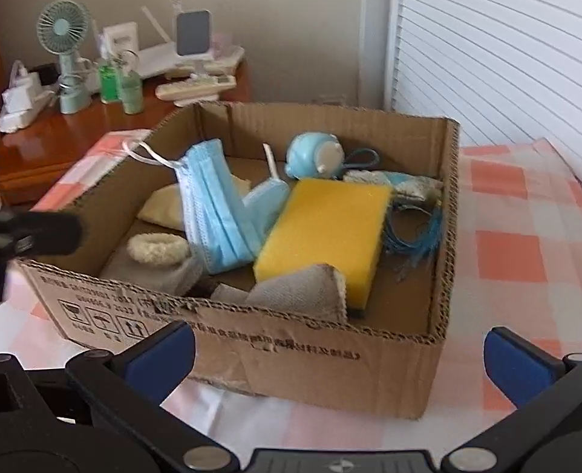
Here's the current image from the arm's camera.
distance from camera to the small pale blue round toy at (314, 155) - 36.0cm
true distance the small pale blue round toy at (314, 155) to the yellow rectangular sponge at (323, 233) - 9.9cm
nearest to cam (the yellow rectangular sponge at (323, 233)|the surface at (555, 429)) - the surface at (555, 429)
greater camera distance (the surface at (207, 187), the checked orange-and-white tablecloth at (514, 245)) - the checked orange-and-white tablecloth at (514, 245)
lens-to-surface at (130, 193) distance - 34.7cm
the surface at (82, 175) distance to camera - 45.2cm
